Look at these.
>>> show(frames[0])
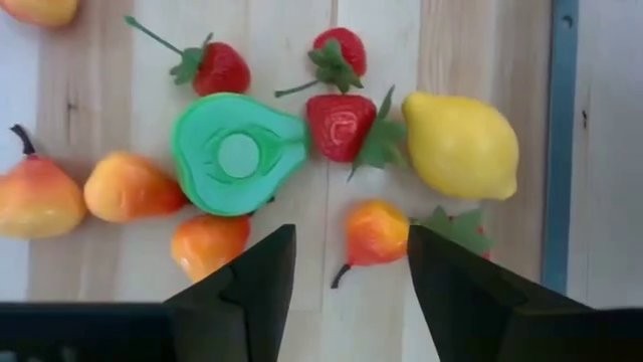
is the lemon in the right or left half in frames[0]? Right
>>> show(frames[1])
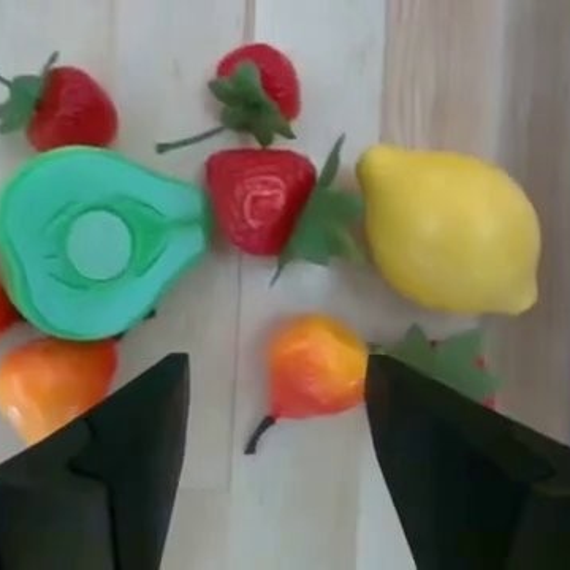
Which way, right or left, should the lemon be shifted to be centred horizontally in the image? Left
